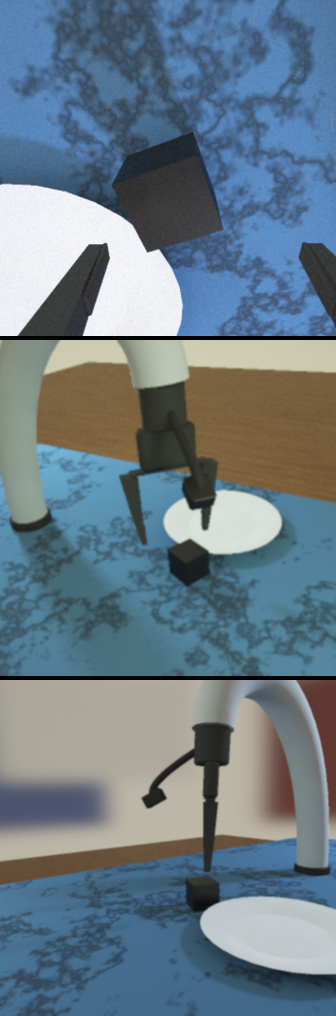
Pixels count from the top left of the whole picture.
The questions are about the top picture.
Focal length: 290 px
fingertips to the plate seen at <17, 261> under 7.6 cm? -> no
